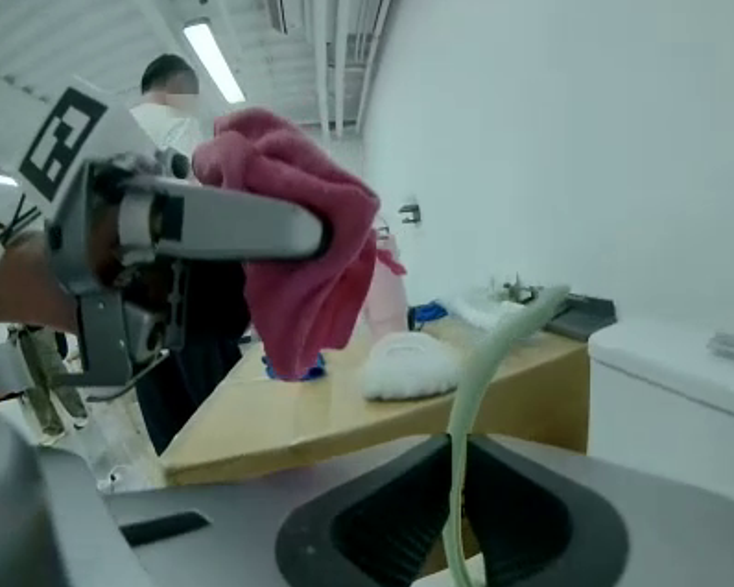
Check: the spot at pixel x=535, y=178 nearer than 330 mm to camera?

no

From this vantage point, how far off is the spot at pixel x=696, y=314?

I'd say 238 mm.

How much distance lies between the spot at pixel x=353, y=370 and the spot at pixel x=334, y=80, point to point?

roughly 3426 mm

Distance of the spot at pixel x=297, y=187 from camera < 66 mm?

no

Need depth of the spot at pixel x=639, y=458 from the camera.

Estimated at 198 mm.

Compute the depth of the spot at pixel x=334, y=80 in camera coordinates.

Its depth is about 2832 mm.

